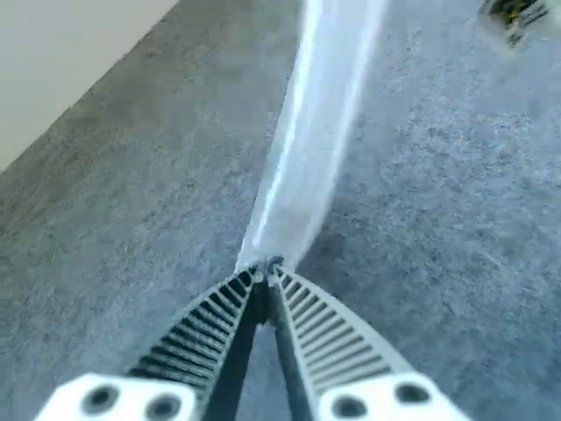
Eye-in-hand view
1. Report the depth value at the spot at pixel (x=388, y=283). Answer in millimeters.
The spot at pixel (x=388, y=283) sits about 252 mm away.
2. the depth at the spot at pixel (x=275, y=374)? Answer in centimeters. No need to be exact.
Roughly 25 cm from the viewpoint.
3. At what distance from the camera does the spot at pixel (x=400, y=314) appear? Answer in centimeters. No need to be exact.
That's 24 cm.
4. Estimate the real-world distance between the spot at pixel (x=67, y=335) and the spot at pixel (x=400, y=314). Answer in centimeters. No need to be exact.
Approximately 25 cm.
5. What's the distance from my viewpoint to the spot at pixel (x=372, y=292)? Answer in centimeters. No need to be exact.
Its depth is about 25 cm.
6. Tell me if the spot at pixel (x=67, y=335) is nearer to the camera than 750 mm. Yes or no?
yes
